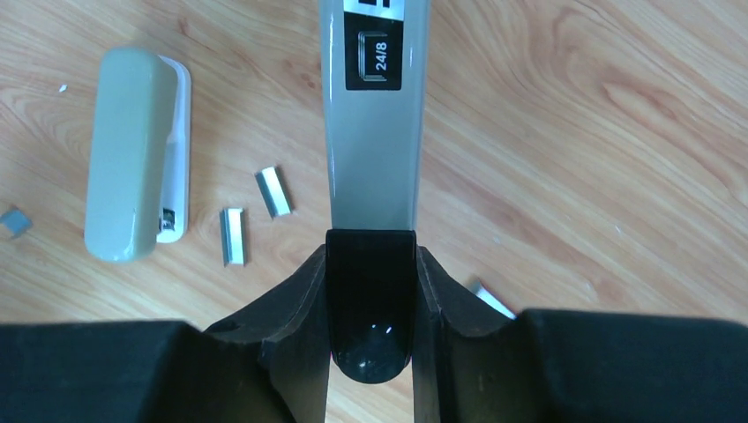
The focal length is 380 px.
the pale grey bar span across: 5 centimetres
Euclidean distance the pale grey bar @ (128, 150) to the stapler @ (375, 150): 14 centimetres
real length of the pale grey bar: 10 centimetres
